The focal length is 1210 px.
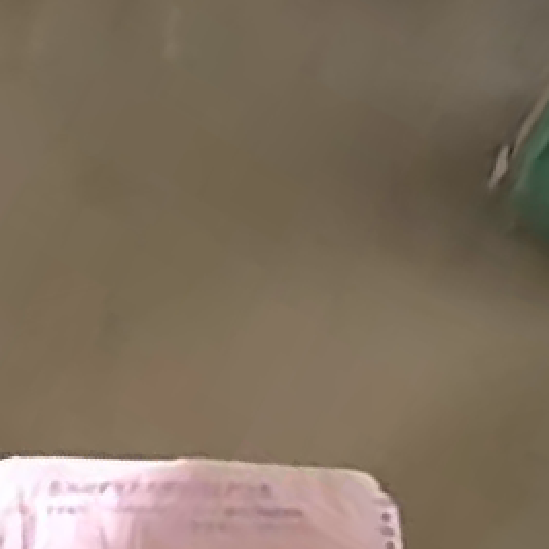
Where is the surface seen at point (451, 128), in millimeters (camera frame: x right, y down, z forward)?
(266, -220, 1843)

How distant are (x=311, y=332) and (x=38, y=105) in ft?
1.87

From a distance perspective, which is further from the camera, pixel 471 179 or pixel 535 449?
pixel 471 179

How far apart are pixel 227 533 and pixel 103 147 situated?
4.526 feet

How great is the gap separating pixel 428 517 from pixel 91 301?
574 mm

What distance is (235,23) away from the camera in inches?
76.91

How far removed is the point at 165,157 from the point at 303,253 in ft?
0.89

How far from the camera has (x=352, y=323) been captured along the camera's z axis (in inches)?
64.16

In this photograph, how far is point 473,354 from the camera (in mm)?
1558

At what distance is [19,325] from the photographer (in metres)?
1.66

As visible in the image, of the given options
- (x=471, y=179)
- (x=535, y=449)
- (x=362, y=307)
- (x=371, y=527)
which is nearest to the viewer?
(x=371, y=527)

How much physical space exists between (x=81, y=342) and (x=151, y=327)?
98 millimetres

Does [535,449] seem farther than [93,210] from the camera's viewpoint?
No

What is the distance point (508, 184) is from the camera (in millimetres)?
1820

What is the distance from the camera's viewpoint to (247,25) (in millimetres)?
1952

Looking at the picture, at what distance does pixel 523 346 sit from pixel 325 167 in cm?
44.0

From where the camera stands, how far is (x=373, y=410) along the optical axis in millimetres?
1536

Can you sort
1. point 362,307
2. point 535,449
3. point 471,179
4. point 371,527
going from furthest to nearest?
point 471,179 → point 362,307 → point 535,449 → point 371,527

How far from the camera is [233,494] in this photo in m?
0.49

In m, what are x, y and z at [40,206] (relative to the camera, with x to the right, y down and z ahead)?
(-0.340, -0.098, 1.748)

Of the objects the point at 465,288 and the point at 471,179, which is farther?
the point at 471,179

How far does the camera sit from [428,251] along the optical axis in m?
1.72

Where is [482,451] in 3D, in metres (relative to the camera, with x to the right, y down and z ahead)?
(0.248, 0.211, 1.442)
